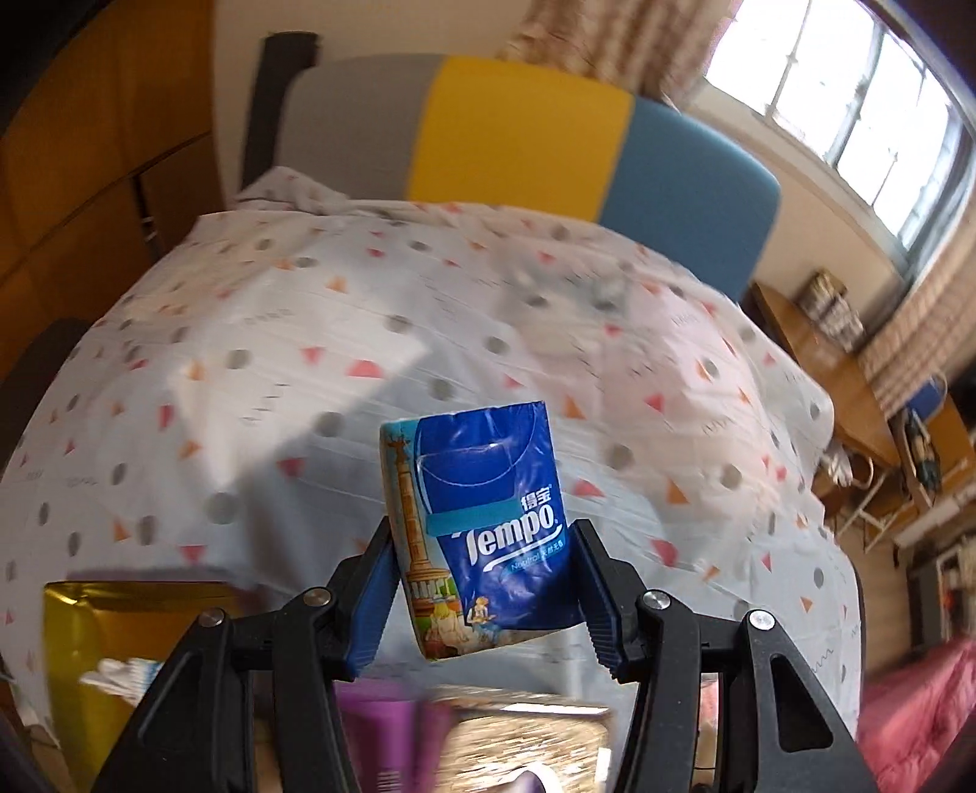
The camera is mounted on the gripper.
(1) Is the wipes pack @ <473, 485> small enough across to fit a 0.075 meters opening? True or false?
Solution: true
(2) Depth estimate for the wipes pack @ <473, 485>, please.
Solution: 10.0 centimeters
